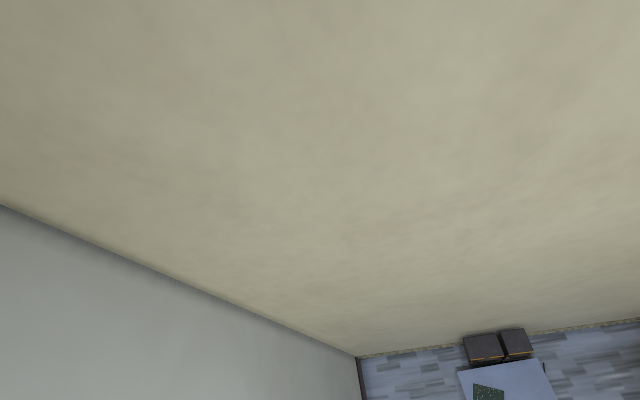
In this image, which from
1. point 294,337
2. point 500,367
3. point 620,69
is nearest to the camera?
point 620,69

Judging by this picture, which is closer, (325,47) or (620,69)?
(325,47)

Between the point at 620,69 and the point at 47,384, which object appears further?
the point at 47,384

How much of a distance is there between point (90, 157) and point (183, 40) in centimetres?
23.7

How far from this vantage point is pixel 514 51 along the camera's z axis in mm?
326

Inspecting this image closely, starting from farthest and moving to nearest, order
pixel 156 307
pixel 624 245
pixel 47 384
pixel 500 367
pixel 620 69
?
pixel 500 367
pixel 624 245
pixel 156 307
pixel 47 384
pixel 620 69

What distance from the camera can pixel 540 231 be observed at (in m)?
0.68

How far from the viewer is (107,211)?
51.0 centimetres

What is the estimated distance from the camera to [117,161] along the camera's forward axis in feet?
1.37

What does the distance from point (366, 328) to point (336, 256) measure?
0.80m

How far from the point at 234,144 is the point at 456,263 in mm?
678

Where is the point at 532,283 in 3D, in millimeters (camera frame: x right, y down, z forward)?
(712, 280, 990)

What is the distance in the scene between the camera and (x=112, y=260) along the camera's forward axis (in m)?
0.62

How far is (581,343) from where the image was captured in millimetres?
1654

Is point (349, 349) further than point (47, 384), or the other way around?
point (349, 349)

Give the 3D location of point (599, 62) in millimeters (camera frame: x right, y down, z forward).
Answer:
(326, -160, 344)

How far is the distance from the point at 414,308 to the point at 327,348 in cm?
66.0

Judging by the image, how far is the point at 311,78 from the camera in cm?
33.6

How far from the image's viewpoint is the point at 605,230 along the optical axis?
2.306 feet

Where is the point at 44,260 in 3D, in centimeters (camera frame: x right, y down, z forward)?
(-47.3, 10.4, 50.7)

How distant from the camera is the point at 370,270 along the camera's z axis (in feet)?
2.63

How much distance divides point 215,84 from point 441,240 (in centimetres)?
57.9

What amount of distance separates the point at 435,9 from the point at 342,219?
377mm
